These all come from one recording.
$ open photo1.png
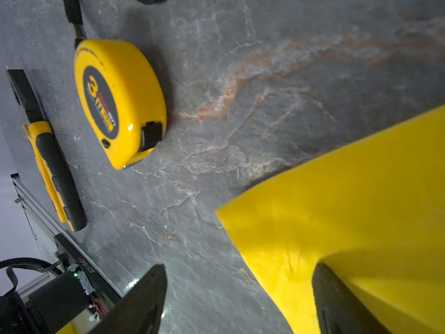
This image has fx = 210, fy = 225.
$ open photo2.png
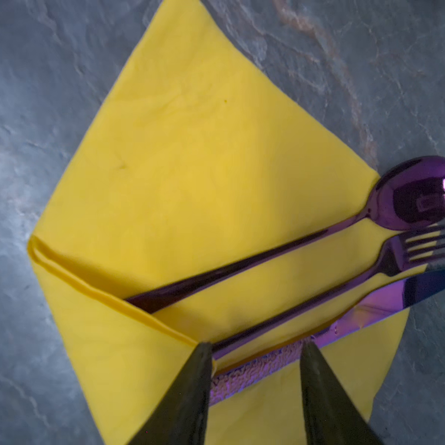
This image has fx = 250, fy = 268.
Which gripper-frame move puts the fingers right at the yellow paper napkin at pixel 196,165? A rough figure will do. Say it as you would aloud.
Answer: Three centimetres to the left; five centimetres up; five centimetres forward
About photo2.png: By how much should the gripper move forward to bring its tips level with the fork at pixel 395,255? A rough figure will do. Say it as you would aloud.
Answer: Seven centimetres
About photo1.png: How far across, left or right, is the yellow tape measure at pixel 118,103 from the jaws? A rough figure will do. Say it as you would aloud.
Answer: Five centimetres to the left
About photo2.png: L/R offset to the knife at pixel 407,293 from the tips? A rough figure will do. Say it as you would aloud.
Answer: Ten centimetres to the right
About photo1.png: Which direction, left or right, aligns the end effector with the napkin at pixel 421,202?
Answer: Right
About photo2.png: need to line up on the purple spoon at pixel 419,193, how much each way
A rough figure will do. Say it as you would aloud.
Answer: Nine centimetres to the right; four centimetres up
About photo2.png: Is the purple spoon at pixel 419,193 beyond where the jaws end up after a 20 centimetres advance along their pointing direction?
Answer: No
